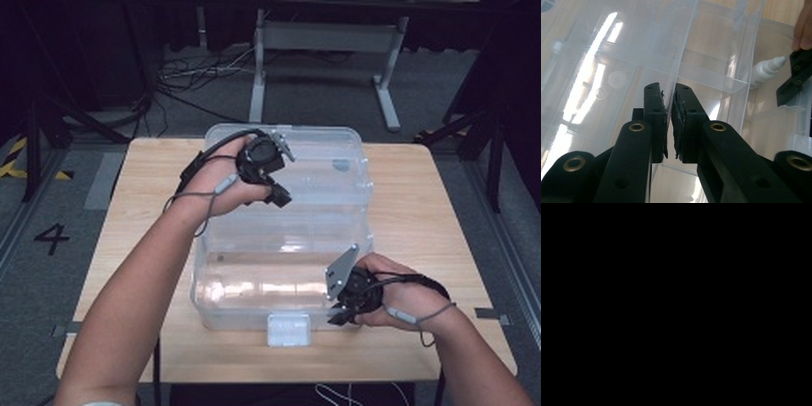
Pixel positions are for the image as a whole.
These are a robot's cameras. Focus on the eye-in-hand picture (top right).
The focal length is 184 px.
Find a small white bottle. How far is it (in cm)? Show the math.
Pixel: (766, 68)
Edge pixels: (751, 79), (786, 55)
Size in the image = sqrt((786 - 751)**2 + (79 - 55)**2) = 42 px
True size ~ 5.8 cm
Distance = focal length * true size / size in the image = 184 * 5.8 / 42 = 25.4 cm
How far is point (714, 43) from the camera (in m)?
0.333
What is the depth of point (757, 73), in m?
0.270
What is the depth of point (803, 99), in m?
0.207
